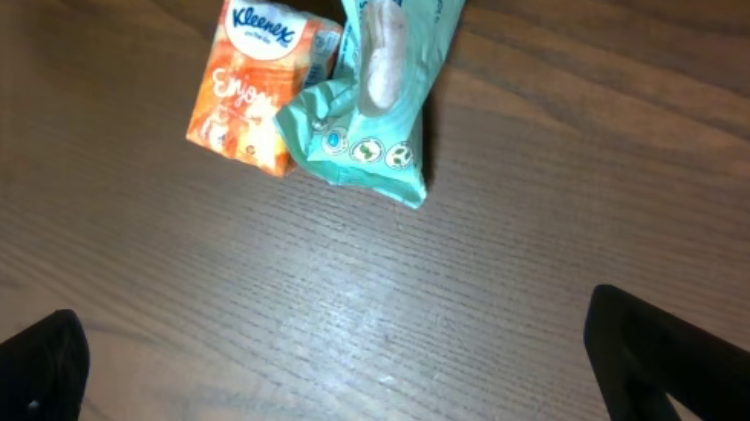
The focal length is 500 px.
Say how far the tool tip is from the orange Kleenex pack.
=> approx 14.4 cm
